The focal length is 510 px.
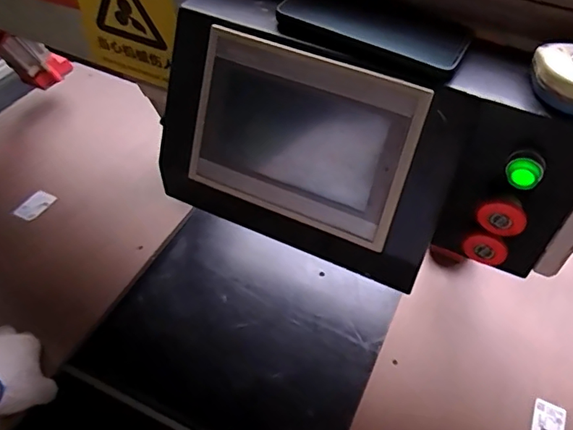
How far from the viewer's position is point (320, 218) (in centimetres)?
45.7

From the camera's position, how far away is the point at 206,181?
0.490 m

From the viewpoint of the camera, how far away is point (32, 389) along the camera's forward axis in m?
0.623

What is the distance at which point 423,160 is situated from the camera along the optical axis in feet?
1.328

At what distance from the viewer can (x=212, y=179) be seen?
0.486 m

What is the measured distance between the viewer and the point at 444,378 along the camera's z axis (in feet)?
2.258

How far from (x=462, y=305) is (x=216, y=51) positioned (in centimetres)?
52.6

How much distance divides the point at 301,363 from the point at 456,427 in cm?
21.7

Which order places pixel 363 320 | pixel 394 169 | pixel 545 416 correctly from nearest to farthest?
pixel 394 169 < pixel 545 416 < pixel 363 320

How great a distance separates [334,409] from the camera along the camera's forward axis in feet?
2.227

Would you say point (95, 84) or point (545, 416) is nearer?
point (545, 416)

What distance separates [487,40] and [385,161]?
0.137 m

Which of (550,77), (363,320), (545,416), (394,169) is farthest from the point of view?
(363,320)

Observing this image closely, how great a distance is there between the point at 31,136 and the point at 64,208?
0.600ft

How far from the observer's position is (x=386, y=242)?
438 millimetres

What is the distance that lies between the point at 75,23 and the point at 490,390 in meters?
0.725

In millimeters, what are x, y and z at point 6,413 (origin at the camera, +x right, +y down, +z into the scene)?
(-308, 218, 597)

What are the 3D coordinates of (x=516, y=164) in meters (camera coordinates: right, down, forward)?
(0.177, -0.039, 0.377)

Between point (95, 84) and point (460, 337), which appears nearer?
point (460, 337)

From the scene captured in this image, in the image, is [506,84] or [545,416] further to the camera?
[545,416]

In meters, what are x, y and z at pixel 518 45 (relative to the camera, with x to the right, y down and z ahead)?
(0.198, -0.145, 0.411)

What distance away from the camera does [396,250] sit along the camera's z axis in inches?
17.45
